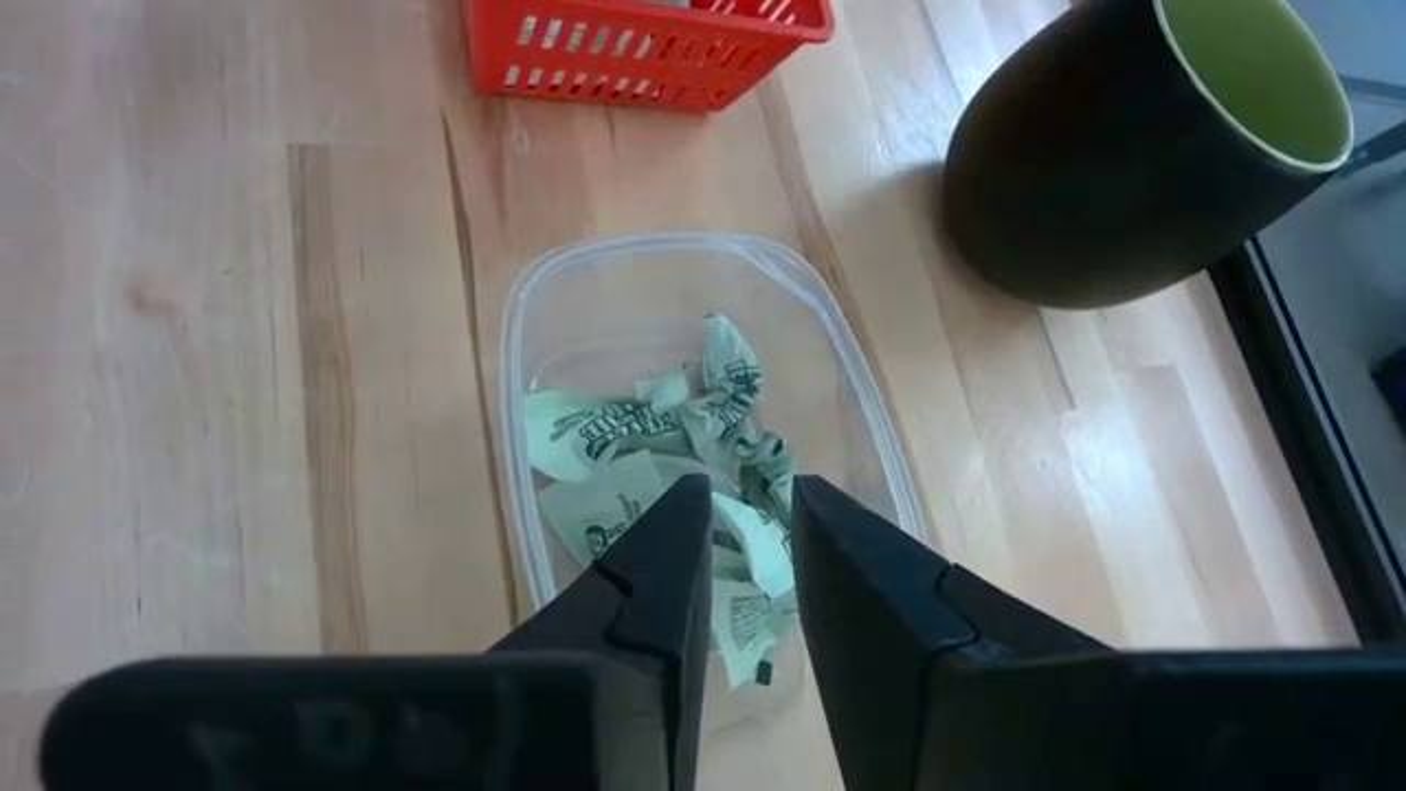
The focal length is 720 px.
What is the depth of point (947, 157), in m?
0.28
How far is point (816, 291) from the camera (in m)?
0.20
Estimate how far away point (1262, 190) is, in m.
0.21
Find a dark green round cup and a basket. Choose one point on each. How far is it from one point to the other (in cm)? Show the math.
Dark green round cup: pixel (1154, 130), depth ≈ 20.7 cm
Basket: pixel (642, 53), depth ≈ 21.7 cm
Offset in the image plane ≈ 15.2 cm
Depth offset = 21.7 − 20.7 = 1.0 cm
Straight-line distance = √(offset in the image plane² + depth offset²) = √(15.2² + 1.0²) = 15.2 cm
